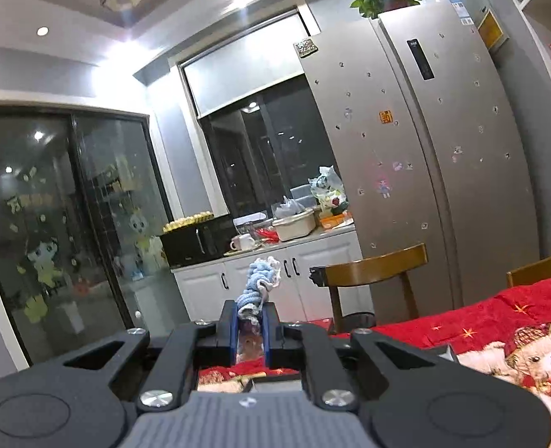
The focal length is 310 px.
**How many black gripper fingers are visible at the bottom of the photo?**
Two black gripper fingers are visible.

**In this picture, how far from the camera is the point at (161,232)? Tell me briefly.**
Looks like 2.33 m.

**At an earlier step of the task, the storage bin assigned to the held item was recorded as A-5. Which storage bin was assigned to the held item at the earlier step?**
Bin A-5

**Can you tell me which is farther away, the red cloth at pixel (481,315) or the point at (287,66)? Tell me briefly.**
Probably the point at (287,66).

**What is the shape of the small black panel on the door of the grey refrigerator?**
An elongated rectangle

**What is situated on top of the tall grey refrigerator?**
A green leafy plant

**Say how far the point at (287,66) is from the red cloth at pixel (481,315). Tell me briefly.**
Best guess: 2.10 m.

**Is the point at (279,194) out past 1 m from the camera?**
yes

